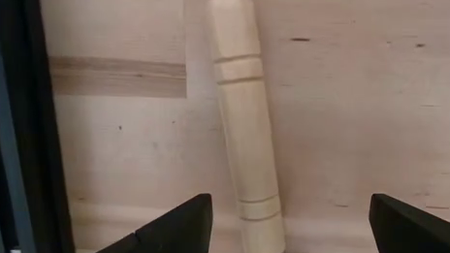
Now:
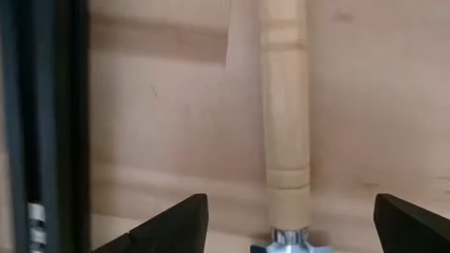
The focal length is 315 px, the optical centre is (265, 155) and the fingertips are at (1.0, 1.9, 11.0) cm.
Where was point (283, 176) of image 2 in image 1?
[253, 207]
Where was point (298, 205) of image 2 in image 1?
[271, 232]
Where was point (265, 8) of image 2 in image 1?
[215, 46]
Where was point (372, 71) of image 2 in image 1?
[336, 92]
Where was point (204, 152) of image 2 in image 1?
[175, 185]
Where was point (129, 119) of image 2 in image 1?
[100, 158]
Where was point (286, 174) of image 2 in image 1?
[256, 206]
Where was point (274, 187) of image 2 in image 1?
[246, 218]
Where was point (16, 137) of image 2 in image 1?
out of view
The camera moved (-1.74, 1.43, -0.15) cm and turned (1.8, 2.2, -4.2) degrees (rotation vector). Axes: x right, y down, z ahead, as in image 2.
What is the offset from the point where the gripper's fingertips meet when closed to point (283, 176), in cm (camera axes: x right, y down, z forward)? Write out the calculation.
Same point in image 1: (253, 207)
Lens distortion: small
Without the rotation = (253, 207) rotated by (-1.8, -2.2, 4.2) degrees = (237, 216)
Parallax in x = 237 - 283 = -46 px
Pixels from centre = 237 - 265 = -28 px
Depth = (focal length * move right - pixels from centre * move ahead) / parallax = (315 * (-1.74) - (-28) * (-0.15)) / (-46) = (-548.1 - 4.2) / (-46) = -552.3 / (-46) = 12.0 cm
Right of the camera = (x - centre x) * depth / focal length = (283 - 265) * 12.0 / 315 = 0.7 cm
Down from the camera = (y - centre y) * depth / focal length = (176 - 155) * 12.0 / 315 = 0.8 cm
From the fingertips = (right, down, depth) - fingertips = (0.7, 0.8, 12.0) - (1.0, 1.9, 11.0) = (-0.3, -1.1, 1.0) cm
Between the fingers? maybe
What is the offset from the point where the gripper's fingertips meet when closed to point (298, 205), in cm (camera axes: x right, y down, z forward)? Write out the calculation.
Same point in image 1: (271, 232)
Lens distortion: small
Without the rotation = (271, 232) rotated by (-1.8, -2.2, 4.2) degrees = (253, 242)
Parallax in x = 253 - 298 = -45 px
Pixels from centre = 253 - 265 = -12 px
Depth = (focal length * move right - pixels from centre * move ahead) / parallax = (315 * (-1.74) - (-12) * (-0.15)) / (-45) = (-548.1 - 1.8) / (-45) = -549.9 / (-45) = 12.2 cm
Right of the camera = (x - centre x) * depth / focal length = (298 - 265) * 12.2 / 315 = 1.3 cm
Down from the camera = (y - centre y) * depth / focal length = (205 - 155) * 12.2 / 315 = 1.9 cm
From the fingertips = (right, down, depth) - fingertips = (1.3, 1.9, 12.2) - (1.0, 1.9, 11.0) = (0.3, 0.0, 1.2) cm
Between the fingers? maybe
